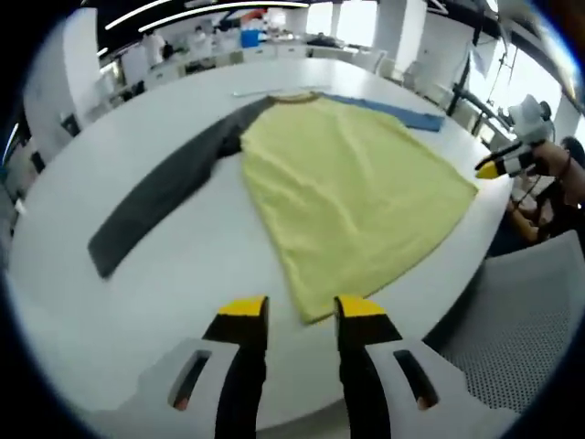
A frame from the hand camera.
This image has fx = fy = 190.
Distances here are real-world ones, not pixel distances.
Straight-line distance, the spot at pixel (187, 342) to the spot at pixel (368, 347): 7.4 centimeters.
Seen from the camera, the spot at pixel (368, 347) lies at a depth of 6.0 centimeters.
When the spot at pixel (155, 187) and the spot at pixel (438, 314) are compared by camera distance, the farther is the spot at pixel (155, 187).
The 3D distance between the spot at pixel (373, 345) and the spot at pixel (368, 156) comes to 26.3 centimeters.
